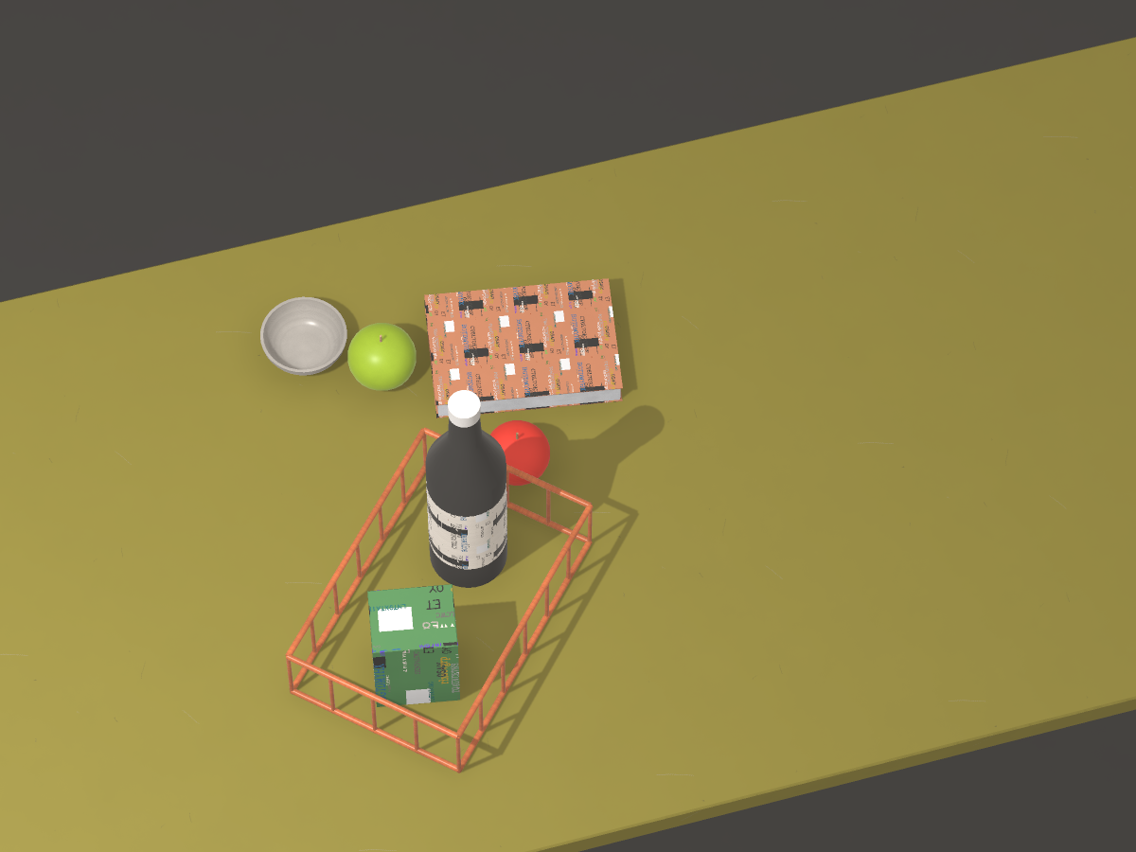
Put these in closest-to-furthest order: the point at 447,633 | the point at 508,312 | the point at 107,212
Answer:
the point at 447,633 → the point at 508,312 → the point at 107,212

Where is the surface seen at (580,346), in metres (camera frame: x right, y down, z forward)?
(0.013, -0.080, 4.341)

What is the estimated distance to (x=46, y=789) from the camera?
13.569 feet

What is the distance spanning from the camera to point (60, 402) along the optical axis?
4.337m

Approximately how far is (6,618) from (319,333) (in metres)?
0.433

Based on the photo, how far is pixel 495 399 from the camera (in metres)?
4.311

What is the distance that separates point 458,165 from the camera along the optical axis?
5218 mm

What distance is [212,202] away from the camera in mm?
5191

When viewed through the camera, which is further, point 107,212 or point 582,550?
point 107,212

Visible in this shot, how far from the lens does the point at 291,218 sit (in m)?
5.181

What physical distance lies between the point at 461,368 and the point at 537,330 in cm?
8.7

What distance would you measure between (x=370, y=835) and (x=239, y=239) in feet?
4.041

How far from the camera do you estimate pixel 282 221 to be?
16.989 feet

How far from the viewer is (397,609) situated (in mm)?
4095

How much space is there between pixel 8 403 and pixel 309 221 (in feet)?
2.974

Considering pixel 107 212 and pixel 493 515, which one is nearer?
pixel 493 515

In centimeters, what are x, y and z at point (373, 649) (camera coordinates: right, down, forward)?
(-18.2, 21.0, 407.4)
